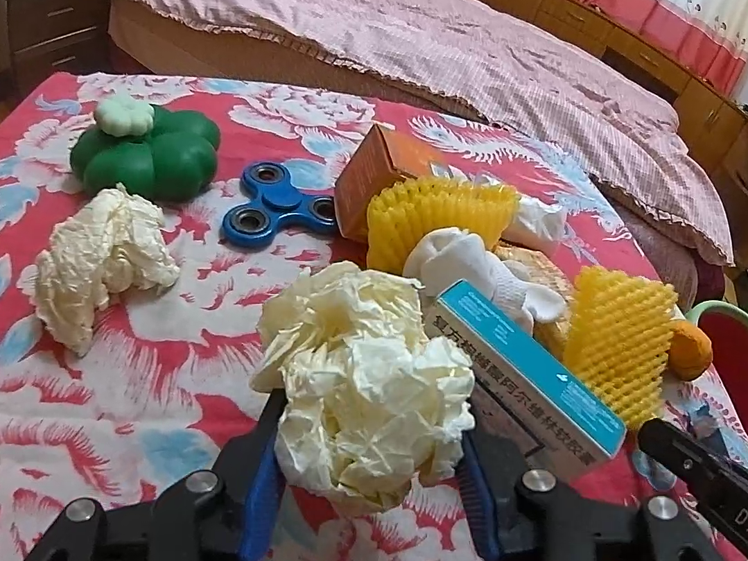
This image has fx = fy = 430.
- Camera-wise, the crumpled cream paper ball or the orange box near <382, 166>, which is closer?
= crumpled cream paper ball
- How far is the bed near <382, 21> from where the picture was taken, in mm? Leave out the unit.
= 860
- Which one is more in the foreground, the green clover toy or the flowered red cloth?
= flowered red cloth
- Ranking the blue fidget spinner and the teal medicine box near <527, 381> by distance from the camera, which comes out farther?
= blue fidget spinner
